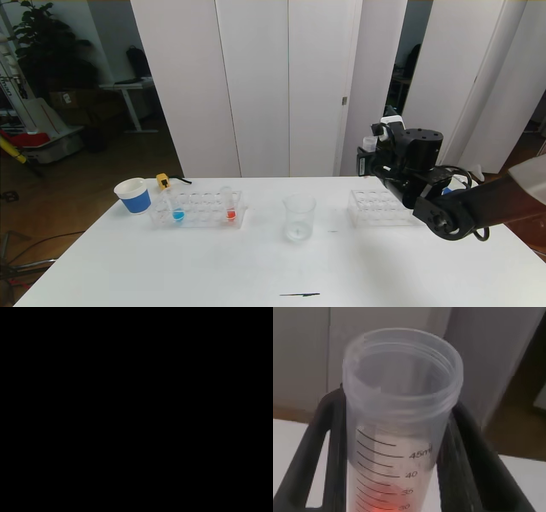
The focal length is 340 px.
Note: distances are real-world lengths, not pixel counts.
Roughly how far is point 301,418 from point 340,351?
1.223 feet

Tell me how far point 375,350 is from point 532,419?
4.999 feet

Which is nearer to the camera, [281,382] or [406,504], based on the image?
[406,504]

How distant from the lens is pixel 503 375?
1.025 meters

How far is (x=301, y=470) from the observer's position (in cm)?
8.7

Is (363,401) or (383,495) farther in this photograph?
(383,495)

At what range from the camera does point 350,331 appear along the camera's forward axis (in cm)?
100.7

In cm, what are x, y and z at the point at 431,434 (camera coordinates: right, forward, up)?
(0.6, 10.6, -0.8)

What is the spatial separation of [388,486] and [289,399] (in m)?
1.293

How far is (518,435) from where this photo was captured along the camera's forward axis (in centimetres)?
145.9

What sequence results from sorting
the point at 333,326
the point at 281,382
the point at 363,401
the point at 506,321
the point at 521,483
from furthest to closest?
the point at 281,382 > the point at 333,326 > the point at 506,321 > the point at 521,483 > the point at 363,401

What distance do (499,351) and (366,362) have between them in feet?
3.023

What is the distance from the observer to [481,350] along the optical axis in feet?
3.330

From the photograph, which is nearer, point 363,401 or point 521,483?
point 363,401

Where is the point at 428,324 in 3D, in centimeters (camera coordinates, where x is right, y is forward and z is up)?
(4.0, 79.2, 19.4)

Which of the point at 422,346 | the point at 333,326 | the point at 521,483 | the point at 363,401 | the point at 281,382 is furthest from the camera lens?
the point at 281,382

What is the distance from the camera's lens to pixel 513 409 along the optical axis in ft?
5.132

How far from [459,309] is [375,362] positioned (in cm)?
91.4

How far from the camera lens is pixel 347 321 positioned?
3.291ft

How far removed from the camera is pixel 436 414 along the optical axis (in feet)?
0.336

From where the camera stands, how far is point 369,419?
0.331 ft

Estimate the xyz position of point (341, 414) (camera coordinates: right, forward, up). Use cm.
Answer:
(-2.2, 11.0, -0.2)

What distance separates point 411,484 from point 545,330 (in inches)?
85.63
